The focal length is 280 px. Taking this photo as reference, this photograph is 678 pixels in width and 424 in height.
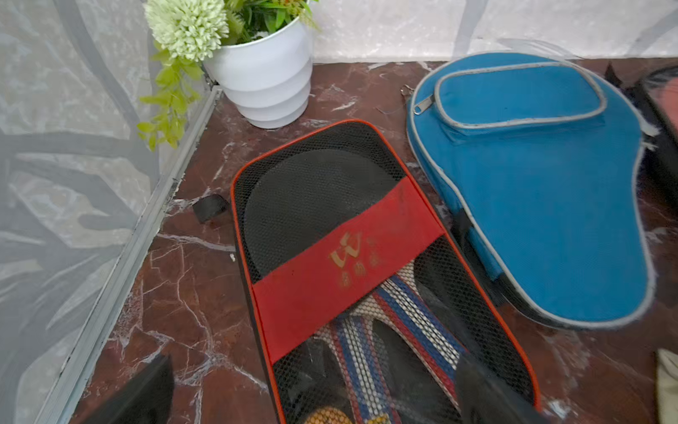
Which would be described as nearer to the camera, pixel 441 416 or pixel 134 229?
pixel 441 416

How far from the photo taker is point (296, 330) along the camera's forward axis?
0.692 ft

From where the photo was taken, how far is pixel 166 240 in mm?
291

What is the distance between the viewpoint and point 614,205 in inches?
9.39

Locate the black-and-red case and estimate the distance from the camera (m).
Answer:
(348, 257), 0.235 m

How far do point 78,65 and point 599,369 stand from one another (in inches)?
20.63

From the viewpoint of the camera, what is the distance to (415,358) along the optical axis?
0.665 ft

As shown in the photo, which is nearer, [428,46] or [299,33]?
[299,33]

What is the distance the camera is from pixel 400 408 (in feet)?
0.63

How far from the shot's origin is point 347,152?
298mm

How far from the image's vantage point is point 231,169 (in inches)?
13.01

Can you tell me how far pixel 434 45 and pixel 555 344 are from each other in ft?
1.19

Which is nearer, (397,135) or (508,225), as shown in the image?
(508,225)

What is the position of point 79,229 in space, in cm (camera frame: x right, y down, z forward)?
(-28.8, 1.8, 28.7)

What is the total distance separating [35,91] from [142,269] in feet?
0.60

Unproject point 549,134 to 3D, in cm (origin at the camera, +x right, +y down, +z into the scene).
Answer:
(18.9, -6.6, 27.5)

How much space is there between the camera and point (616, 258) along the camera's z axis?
0.22 m

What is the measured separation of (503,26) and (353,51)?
19.5cm
